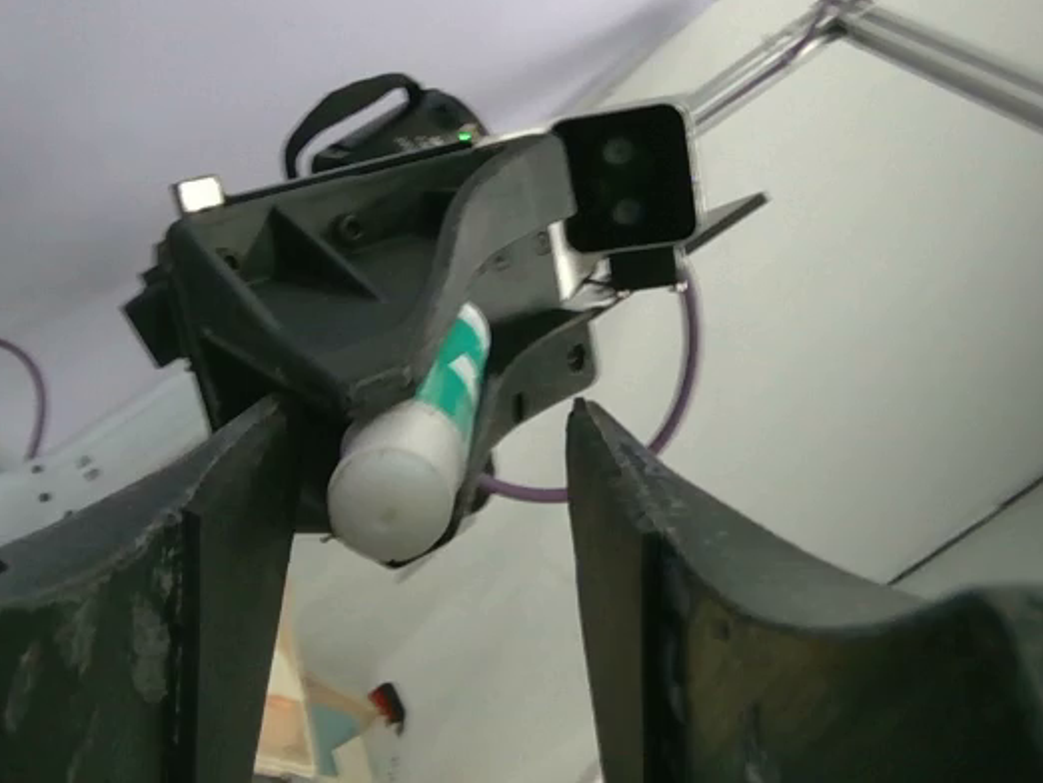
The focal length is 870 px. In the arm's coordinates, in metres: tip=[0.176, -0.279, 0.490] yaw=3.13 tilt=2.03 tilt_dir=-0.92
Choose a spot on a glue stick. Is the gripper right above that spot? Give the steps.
Glue stick: at (392, 494)
Where the gripper would land: (434, 410)
Gap right in the picture: about 0.000 m
Gap up in the picture: about -0.034 m
Picture right, in the arm's axes = (cos(yaw), sin(yaw)) = (cos(3.13), sin(3.13)) = (-1.000, 0.012)
Picture up, in the arm's axes = (-sin(yaw), cos(yaw)) = (-0.012, -1.000)
Move = gap right * picture right + gap up * picture up = 0.000 * (-1.000, 0.012) + (-0.034) * (-0.012, -1.000) = (0.000, 0.034) m
Target = tip + move = (0.176, -0.279) + (0.000, 0.034) = (0.176, -0.245) m
Distance to move = sqrt(0.000^2 + 0.034^2) = 0.034 m
Lined up (within 0.02 m)? 0.034 >= 0.02, so no
